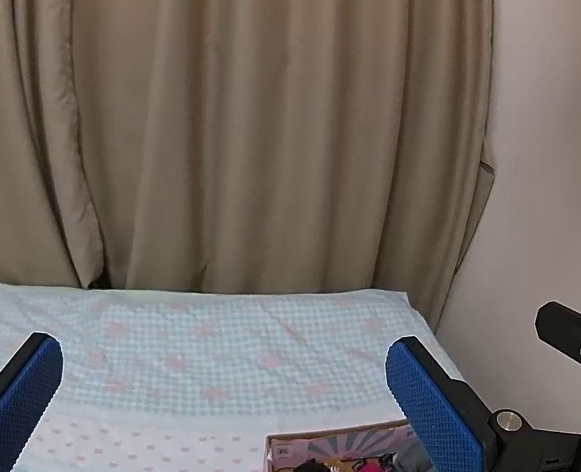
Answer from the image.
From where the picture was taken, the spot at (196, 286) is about 1.026 m away.
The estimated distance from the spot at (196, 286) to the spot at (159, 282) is 0.115 m.
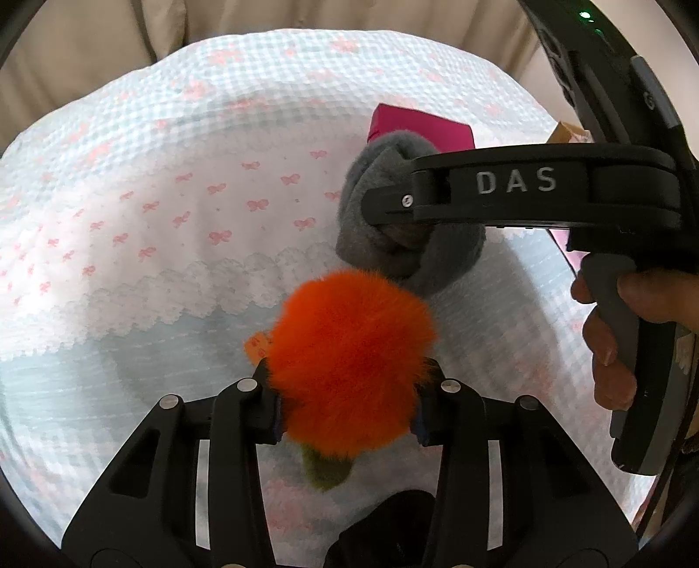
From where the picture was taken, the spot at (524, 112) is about 0.402 m away.
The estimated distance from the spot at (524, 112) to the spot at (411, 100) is 0.316 m.
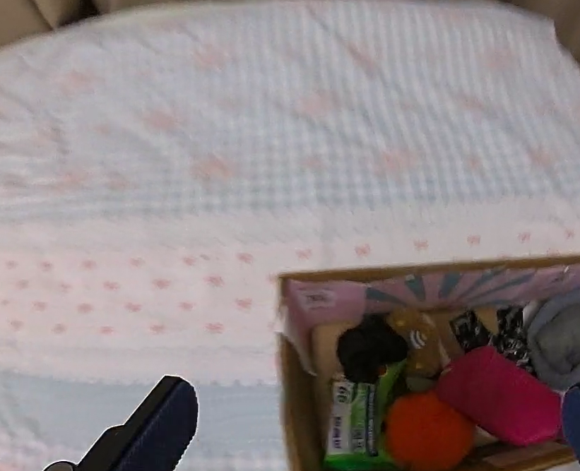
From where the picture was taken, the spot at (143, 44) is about 0.561 m away.
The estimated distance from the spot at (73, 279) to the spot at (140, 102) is 0.236 m.
